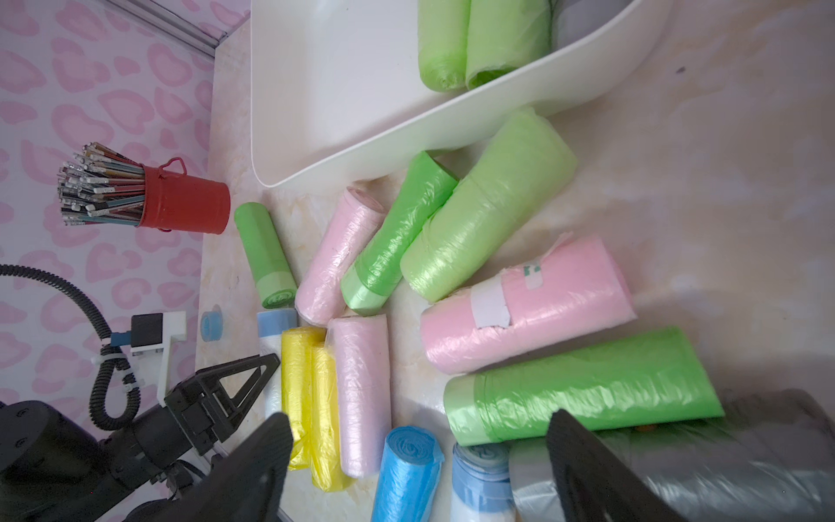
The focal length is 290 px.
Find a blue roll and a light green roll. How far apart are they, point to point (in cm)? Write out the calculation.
Blue roll: at (413, 455), depth ≈ 24.1 cm
Light green roll: at (509, 37), depth ≈ 17.9 cm
Gap across the image ≈ 28.3 cm
Depth gap = 24.1 − 17.9 = 6.2 cm
Straight-line distance = √(gap across the image² + depth gap²) = √(28.3² + 6.2²) = 29.0 cm
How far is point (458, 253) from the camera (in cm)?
20.6
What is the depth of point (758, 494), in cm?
12.3
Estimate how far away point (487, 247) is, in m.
0.204
